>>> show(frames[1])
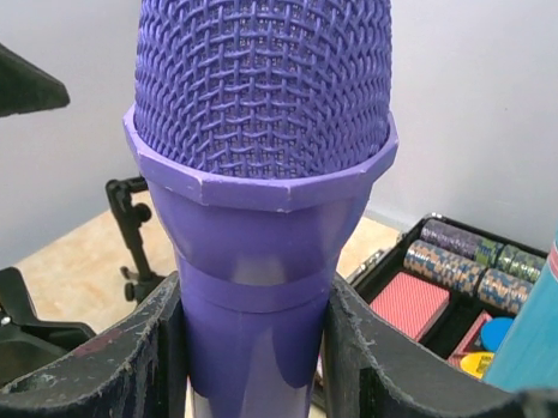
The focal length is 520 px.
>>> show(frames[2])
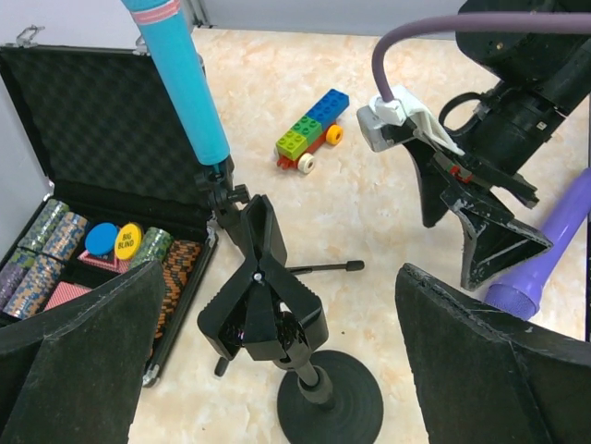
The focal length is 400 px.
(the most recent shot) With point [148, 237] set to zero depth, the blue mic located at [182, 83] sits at -20.5 centimetres.
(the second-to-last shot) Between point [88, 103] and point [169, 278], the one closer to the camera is point [169, 278].
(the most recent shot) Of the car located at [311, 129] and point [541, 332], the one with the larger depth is the car located at [311, 129].
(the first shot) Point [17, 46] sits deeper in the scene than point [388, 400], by 63.6 centimetres.
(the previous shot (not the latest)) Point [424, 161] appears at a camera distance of 66.1 centimetres.
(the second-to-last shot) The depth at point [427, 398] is 6.7 centimetres.
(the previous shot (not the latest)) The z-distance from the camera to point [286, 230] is 8.8 centimetres.
